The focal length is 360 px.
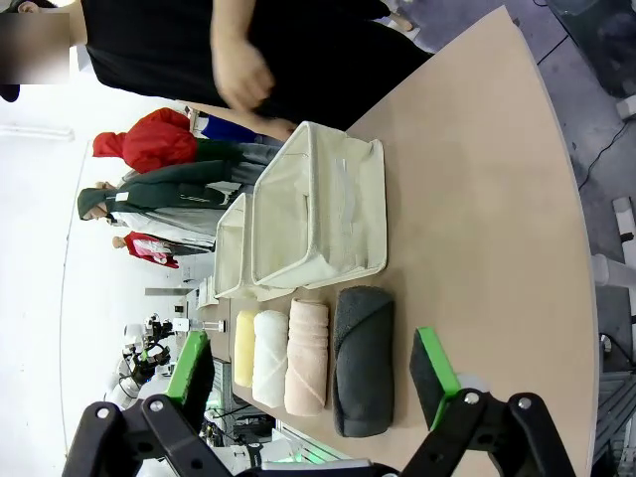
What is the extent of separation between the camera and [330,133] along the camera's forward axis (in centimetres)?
53.0

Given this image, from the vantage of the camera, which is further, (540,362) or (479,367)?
(479,367)

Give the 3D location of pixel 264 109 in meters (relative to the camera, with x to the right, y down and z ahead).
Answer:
(-0.129, -0.323, 0.809)

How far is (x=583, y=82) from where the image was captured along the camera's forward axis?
3.077ft

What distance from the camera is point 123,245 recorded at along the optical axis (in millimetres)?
4588

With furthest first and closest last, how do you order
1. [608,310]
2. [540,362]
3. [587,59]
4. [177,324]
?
[177,324], [608,310], [587,59], [540,362]

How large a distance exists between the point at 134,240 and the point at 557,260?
4917 millimetres

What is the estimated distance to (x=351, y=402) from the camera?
17.56 inches

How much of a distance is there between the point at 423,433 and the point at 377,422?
65mm

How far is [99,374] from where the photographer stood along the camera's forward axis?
397.8 centimetres

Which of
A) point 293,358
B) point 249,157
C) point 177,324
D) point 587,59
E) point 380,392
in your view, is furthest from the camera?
point 249,157

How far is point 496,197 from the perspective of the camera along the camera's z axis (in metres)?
0.365

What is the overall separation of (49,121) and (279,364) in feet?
17.804

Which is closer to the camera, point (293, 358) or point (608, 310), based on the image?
point (293, 358)

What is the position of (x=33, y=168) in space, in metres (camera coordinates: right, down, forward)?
(-4.235, -1.146, 4.051)

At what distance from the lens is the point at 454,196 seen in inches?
16.58

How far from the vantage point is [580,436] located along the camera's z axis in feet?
0.759

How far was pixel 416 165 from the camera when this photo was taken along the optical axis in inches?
19.25

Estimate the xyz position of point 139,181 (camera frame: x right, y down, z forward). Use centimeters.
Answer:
(-108.9, -39.1, 198.1)

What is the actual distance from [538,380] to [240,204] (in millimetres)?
756

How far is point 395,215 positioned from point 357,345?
196 millimetres

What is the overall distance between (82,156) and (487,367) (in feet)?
19.124

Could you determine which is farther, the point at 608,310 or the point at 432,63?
the point at 608,310
